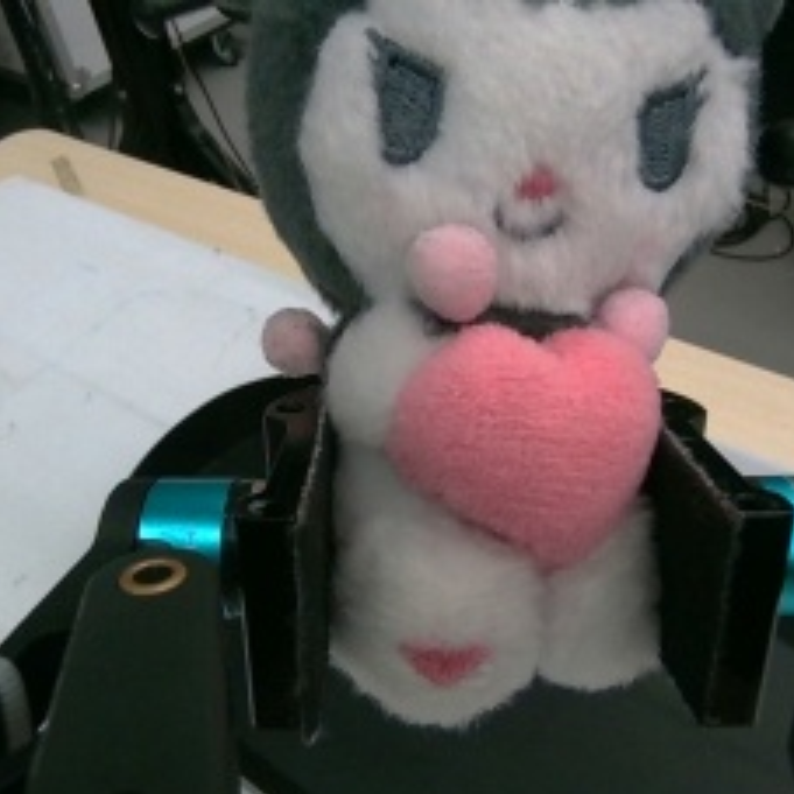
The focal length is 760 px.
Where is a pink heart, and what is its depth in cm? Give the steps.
Pixel: (526, 428)
Edges: (428, 360), (637, 487)
Apparent size = √((637 − 428)² + (487 − 360)²) = 245 px
Real size ≈ 2.7 cm
Distance from the camera = focal length × real size ÷ apparent size = 760 × 2.7 ÷ 245 = 8.4 cm
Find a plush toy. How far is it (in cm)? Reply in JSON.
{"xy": [505, 141], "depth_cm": 7.4}
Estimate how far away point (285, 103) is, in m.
0.082
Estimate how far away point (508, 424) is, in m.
0.076
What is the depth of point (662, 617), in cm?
9.1
